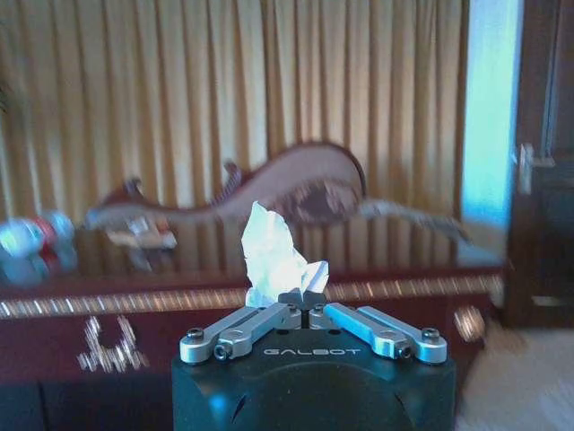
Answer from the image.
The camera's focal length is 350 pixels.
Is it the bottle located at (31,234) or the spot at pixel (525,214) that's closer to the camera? the bottle located at (31,234)
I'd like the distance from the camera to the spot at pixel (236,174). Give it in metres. around 2.10 m
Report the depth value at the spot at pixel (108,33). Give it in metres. around 2.39 m
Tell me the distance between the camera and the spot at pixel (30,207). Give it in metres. around 2.50 m
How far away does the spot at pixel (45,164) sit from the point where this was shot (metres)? around 2.48 m
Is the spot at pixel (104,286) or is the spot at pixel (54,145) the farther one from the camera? the spot at pixel (54,145)
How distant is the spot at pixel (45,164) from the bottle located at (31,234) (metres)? around 2.25 m
